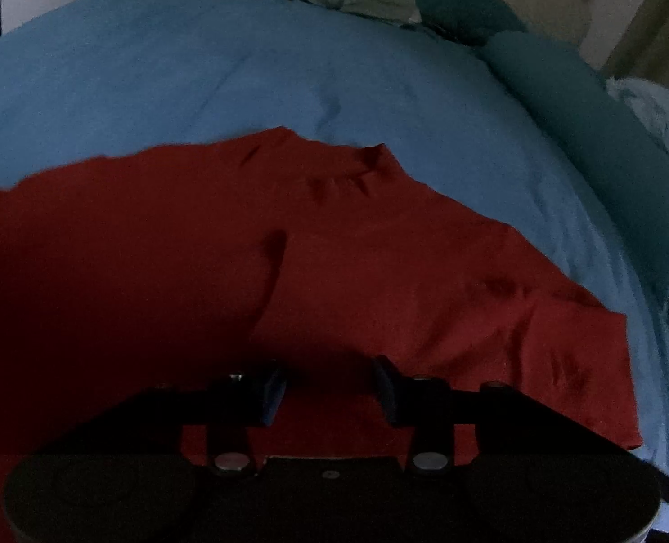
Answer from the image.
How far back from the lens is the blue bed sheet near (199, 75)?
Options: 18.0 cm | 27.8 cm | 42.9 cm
27.8 cm

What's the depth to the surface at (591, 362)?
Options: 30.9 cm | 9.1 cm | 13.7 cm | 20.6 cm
20.6 cm

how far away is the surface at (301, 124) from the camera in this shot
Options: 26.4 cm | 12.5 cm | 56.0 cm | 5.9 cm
26.4 cm

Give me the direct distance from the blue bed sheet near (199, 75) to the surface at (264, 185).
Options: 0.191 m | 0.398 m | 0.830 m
0.191 m

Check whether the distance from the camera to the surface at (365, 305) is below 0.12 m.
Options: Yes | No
No

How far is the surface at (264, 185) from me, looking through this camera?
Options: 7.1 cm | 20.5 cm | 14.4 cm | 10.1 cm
20.5 cm

